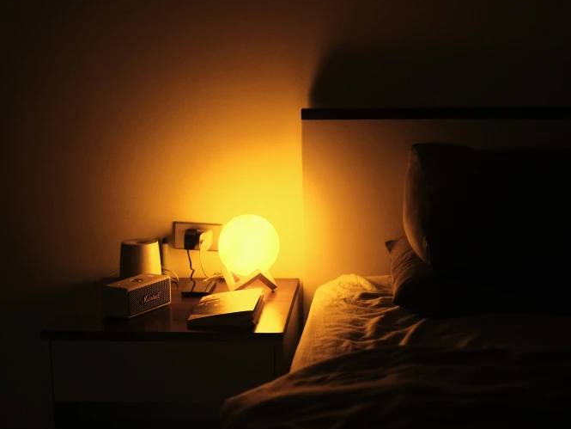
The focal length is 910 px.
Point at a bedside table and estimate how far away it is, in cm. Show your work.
Pixel: (160, 364)
Opposite edges: (52, 387), (300, 333)
Span in the image = √((300 - 52)² + (387 - 333)²) = 254 px
Physical span ≈ 55.4 cm
Distance = focal length × physical span / span in the image = 910 × 55.4 / 254 = 198.5 cm
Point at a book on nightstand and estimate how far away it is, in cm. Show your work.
Pixel: (227, 309)
Opposite edges: (187, 319), (263, 302)
Span in the image = √((263 - 187)² + (319 - 302)²) = 78 px
Physical span ≈ 17.1 cm
Distance = focal length × physical span / span in the image = 910 × 17.1 / 78 = 199.5 cm
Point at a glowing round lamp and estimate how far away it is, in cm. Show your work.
Pixel: (248, 251)
Opposite edges: (246, 285), (251, 215)
Span in the image = √((251 - 246)² + (285 - 215)²) = 70 px
Physical span ≈ 17.0 cm
Distance = focal length × physical span / span in the image = 910 × 17.0 / 70 = 221.0 cm
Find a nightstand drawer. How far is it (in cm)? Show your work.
Pixel: (158, 370)
Opposite edges: (53, 373), (273, 368)
Span in the image = √((273 - 53)² + (373 - 368)²) = 220 px
Physical span ≈ 48.0 cm
Distance = focal length × physical span / span in the image = 910 × 48.0 / 220 = 198.5 cm
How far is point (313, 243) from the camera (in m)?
2.34
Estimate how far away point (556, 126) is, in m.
2.28
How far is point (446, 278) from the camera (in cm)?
190.7
